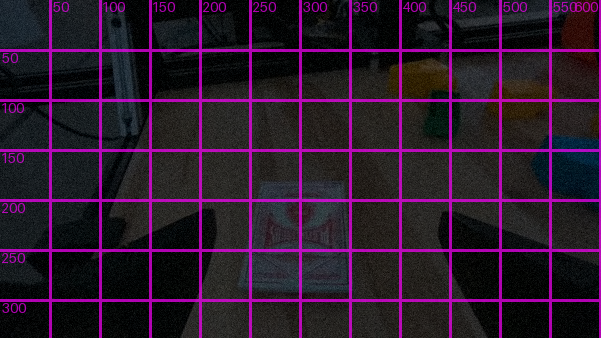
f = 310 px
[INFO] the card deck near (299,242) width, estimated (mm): 66
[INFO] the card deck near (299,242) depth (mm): 200
